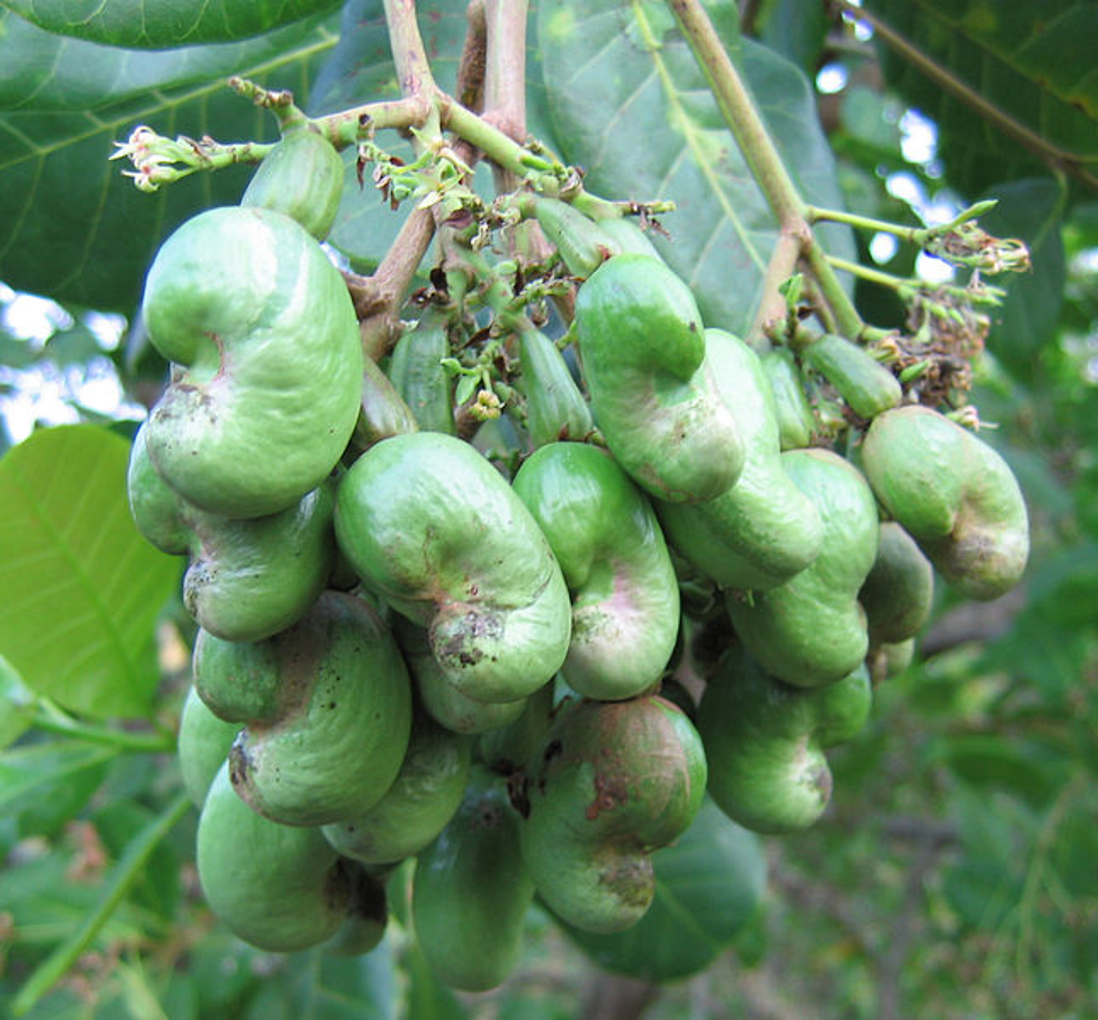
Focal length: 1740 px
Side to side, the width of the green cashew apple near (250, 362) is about 0.023 m.
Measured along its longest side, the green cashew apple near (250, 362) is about 0.036 m.
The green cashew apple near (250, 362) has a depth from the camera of 0.202 m.
